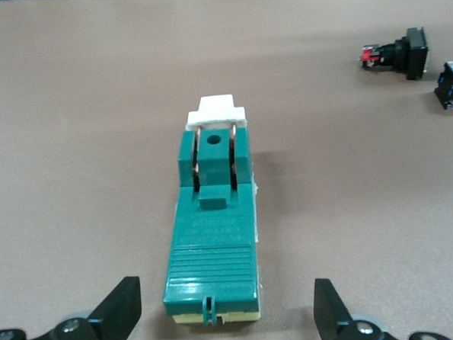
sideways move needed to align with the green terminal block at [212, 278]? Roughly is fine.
Left: 6 mm

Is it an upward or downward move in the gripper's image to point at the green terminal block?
Up

